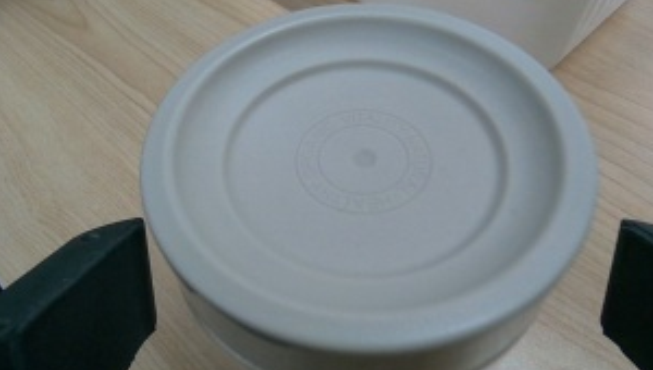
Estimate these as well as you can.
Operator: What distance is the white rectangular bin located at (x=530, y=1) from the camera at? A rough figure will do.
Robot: 17 cm
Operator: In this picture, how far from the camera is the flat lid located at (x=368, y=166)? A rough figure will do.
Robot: 9 cm
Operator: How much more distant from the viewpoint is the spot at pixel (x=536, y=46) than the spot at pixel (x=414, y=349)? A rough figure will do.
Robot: 13 cm
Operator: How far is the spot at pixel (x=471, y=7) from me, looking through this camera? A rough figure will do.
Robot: 19 cm
